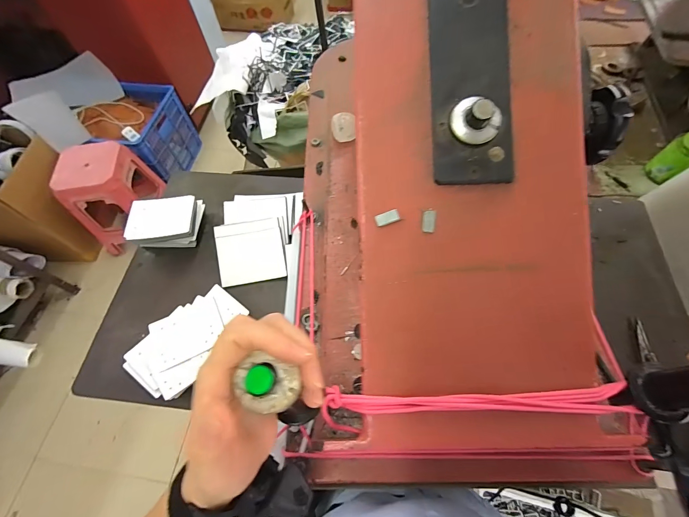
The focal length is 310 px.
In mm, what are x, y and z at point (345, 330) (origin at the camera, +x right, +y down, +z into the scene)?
(2, 81, 356)

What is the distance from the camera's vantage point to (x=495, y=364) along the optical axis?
10.96 inches

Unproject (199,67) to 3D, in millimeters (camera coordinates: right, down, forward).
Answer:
(-890, -1175, 1935)

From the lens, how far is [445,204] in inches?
11.13

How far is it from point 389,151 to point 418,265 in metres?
0.108

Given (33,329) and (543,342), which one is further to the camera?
(33,329)

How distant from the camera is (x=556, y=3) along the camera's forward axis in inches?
11.23

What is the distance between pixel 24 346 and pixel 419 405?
156.5cm

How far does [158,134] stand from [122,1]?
55.9 centimetres

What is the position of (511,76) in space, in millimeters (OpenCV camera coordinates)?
(152, -165, 285)

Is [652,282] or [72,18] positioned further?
[72,18]

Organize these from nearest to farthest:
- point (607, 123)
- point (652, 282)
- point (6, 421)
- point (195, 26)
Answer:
point (607, 123) < point (652, 282) < point (6, 421) < point (195, 26)

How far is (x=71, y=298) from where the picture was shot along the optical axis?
59.79 inches

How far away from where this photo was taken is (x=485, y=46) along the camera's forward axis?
0.282 meters

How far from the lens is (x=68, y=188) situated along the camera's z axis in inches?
51.44

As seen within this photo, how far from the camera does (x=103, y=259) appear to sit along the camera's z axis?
161.6 centimetres

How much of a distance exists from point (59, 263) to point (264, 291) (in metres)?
1.599

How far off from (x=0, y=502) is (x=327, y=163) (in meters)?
1.713

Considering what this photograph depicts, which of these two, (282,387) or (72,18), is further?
(72,18)

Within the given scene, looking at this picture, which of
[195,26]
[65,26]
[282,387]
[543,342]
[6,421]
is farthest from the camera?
[195,26]

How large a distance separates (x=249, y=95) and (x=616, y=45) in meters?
1.368

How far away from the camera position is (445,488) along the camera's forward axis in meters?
0.386

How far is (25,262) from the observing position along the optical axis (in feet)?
4.386
